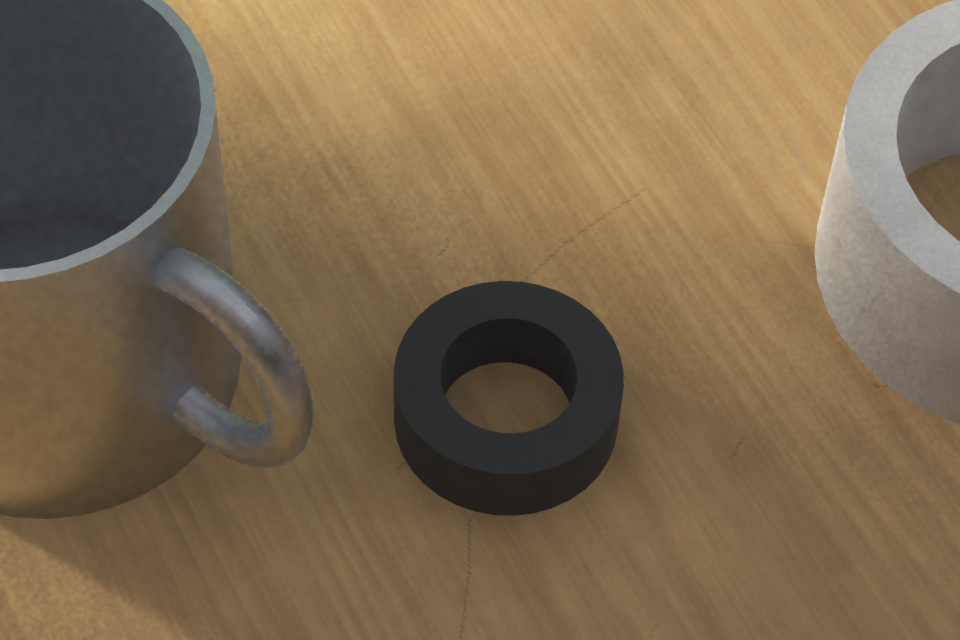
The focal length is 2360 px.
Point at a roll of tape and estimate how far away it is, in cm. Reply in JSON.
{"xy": [517, 337], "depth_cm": 56.5}
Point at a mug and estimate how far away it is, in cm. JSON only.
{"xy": [122, 302], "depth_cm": 49.0}
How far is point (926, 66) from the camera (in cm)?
56.9
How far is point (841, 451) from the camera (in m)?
0.563
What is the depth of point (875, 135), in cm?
55.6
